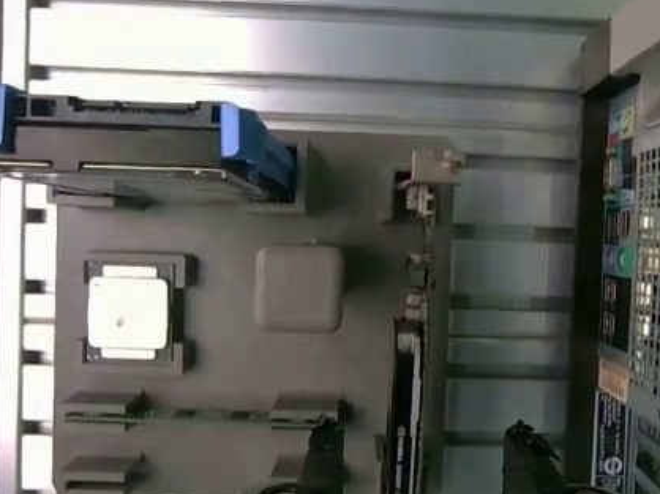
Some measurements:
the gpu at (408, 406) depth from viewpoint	10.7 in
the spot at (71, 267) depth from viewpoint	14.1 in
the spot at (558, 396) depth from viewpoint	13.6 in
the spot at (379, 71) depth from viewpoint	13.8 in
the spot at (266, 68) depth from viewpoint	14.1 in
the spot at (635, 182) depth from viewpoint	11.3 in
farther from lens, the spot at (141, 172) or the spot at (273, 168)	the spot at (273, 168)
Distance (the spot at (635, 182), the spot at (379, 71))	6.0 in
